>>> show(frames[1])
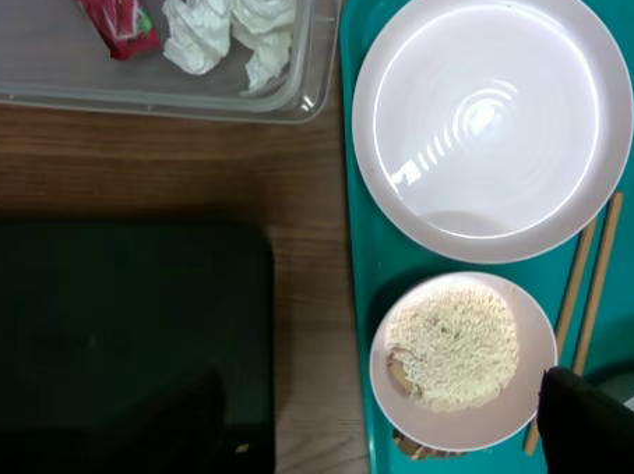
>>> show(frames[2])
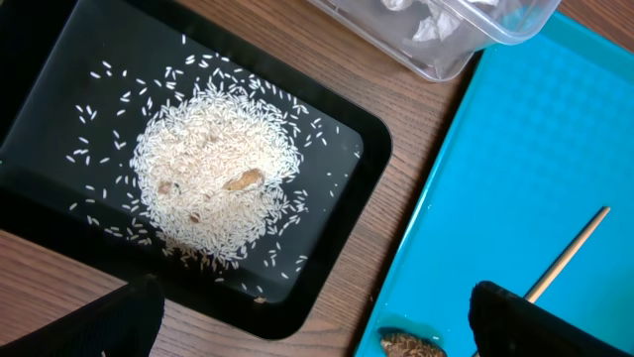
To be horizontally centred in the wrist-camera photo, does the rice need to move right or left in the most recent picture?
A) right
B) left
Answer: A
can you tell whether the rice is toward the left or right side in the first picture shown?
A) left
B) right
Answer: B
